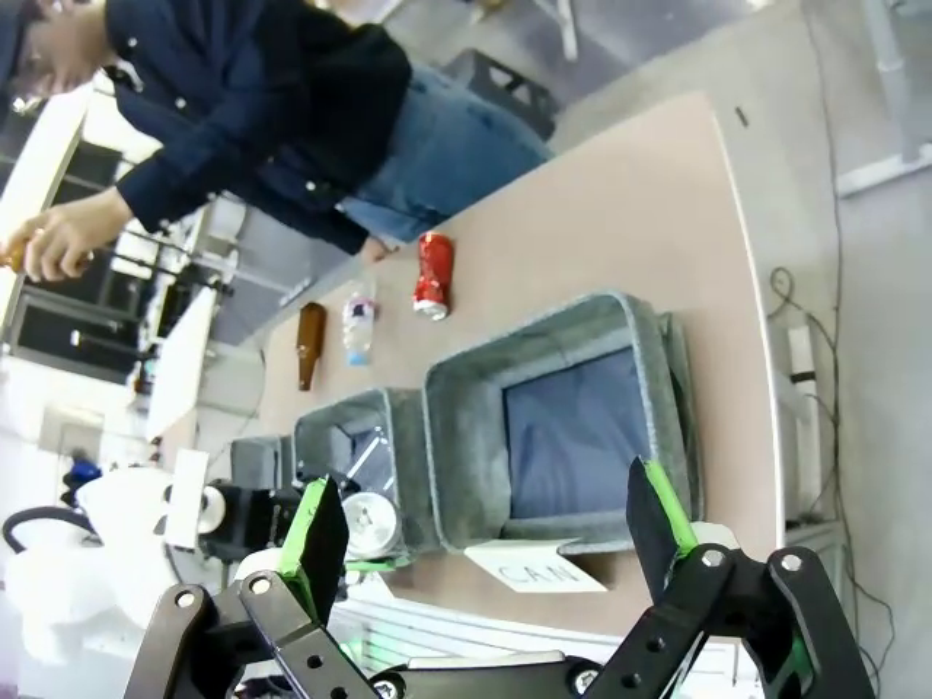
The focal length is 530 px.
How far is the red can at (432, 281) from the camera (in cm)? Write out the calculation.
True size ≈ 13.0 cm
Edges: (430, 316), (436, 233)
Size in the image = √((436 - 430)² + (316 - 233)²) = 83 px
Depth = focal length · true size / size in the image = 530 · 13.0 / 83 = 83.0 cm
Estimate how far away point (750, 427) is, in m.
0.432
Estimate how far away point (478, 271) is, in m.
0.769
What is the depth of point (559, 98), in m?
2.072
